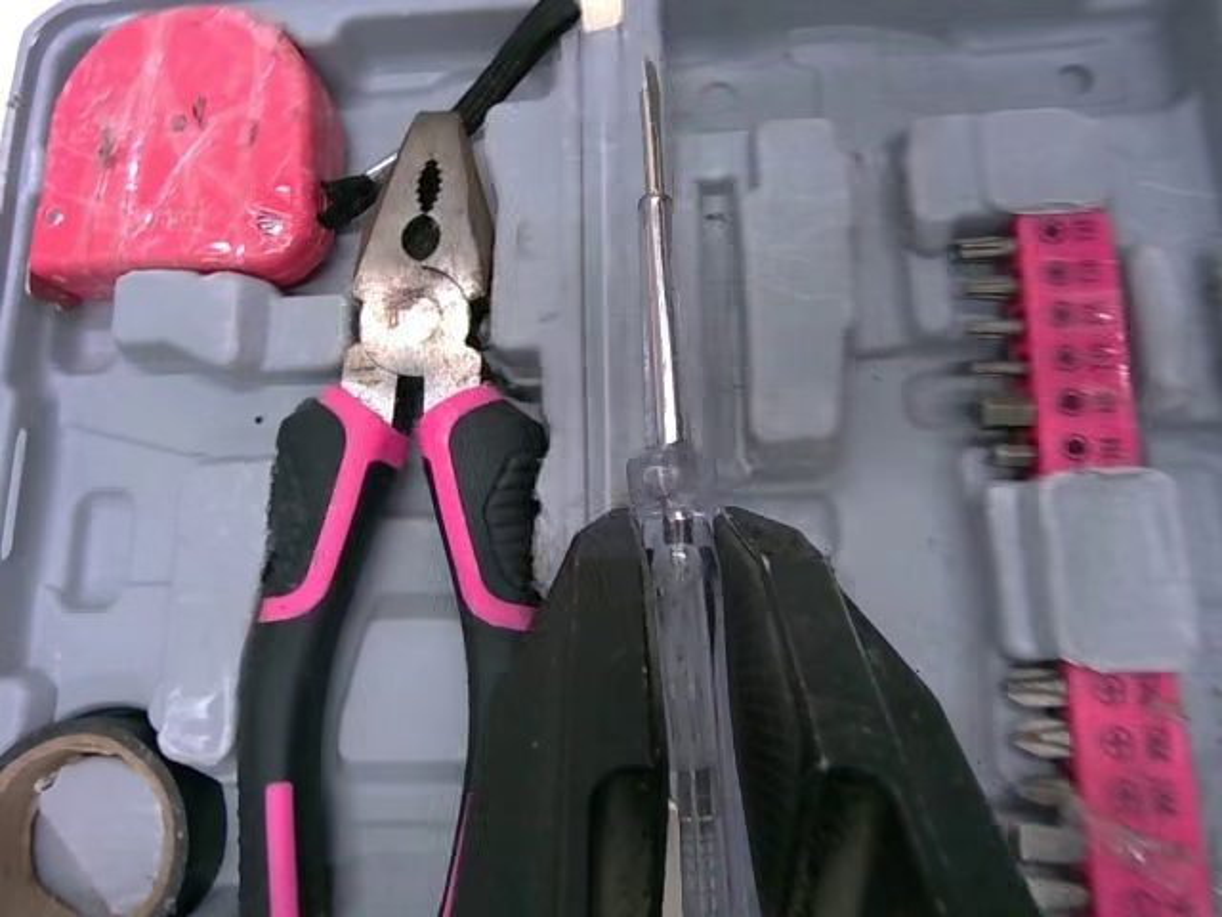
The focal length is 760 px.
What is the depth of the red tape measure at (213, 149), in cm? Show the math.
Physical size: about 5.9 cm
Opposite edges: (47, 164), (344, 138)
Apparent size = sqrt((344 - 47)^2 + (164 - 138)^2) = 298 px
Distance from the camera = focal length * physical size / apparent size = 760 * 5.9 / 298 = 15.0 cm
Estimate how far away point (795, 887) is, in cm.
6.2
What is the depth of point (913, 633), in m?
0.13
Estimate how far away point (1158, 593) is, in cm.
11.5
